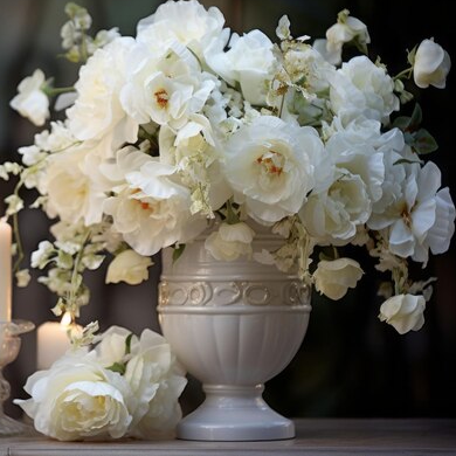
Distance between the white ceramic vase seen at (233,337) and the white floral arrangement seen at (234,154) please
In m, please.
About 0.20 m.

Compute the depth of point (228,129) in camera coordinates. In m, please.
About 1.72 m.

how far away is point (182,29) from the camera in this shot
In m, please.
About 1.79 m.

